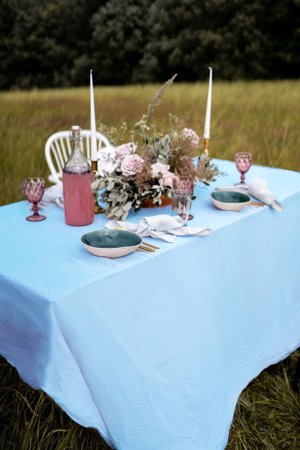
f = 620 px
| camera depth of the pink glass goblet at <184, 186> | 2.11 metres |
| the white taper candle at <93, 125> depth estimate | 2.05 metres |
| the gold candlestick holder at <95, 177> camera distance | 2.15 metres |
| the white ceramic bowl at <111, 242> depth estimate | 1.93 metres |
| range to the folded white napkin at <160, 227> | 2.01 metres |
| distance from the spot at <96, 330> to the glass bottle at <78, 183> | 0.53 metres |
